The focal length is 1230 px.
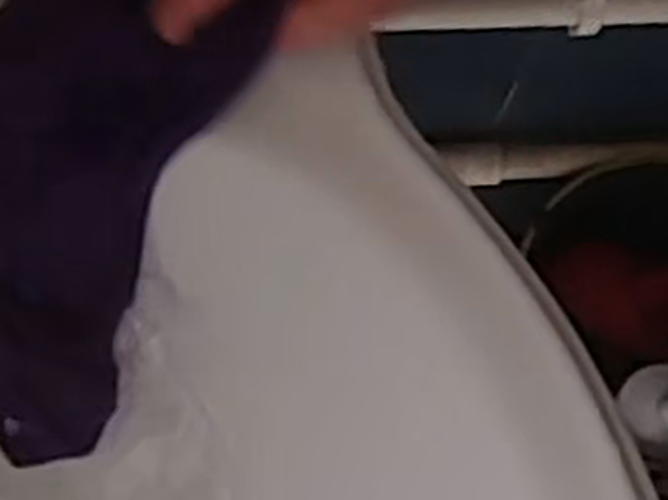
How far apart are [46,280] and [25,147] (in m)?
0.050

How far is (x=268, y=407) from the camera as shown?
0.458m

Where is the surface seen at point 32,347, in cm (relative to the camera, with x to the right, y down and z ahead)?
(-10.7, 3.5, 43.3)

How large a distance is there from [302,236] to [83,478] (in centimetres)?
12.5

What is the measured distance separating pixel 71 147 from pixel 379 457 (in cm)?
15.4

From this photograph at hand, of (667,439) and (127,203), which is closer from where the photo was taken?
(127,203)

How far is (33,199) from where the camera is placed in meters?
0.416

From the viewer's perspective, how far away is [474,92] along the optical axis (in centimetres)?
94.1

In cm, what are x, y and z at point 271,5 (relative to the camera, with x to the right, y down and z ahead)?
(-2.1, -8.3, 41.2)

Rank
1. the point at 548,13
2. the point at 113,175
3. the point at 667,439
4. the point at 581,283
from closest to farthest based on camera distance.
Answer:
the point at 113,175
the point at 548,13
the point at 667,439
the point at 581,283

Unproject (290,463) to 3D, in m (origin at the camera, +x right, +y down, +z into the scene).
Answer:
(-0.017, 0.078, 0.457)

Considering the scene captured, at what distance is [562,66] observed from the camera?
946 millimetres

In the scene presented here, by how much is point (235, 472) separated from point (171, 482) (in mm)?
25

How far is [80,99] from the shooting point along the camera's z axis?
40.7cm

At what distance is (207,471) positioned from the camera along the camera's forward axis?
1.517 ft

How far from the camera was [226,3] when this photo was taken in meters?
0.406

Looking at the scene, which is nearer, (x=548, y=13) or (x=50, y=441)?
(x=50, y=441)

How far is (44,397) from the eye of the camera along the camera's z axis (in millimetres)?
441

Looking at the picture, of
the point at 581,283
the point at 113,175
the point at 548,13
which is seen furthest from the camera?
the point at 581,283

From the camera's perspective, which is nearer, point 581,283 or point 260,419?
point 260,419

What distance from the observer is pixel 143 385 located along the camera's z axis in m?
0.463

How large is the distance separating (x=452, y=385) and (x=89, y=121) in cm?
15.4

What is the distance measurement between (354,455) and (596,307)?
2.020ft
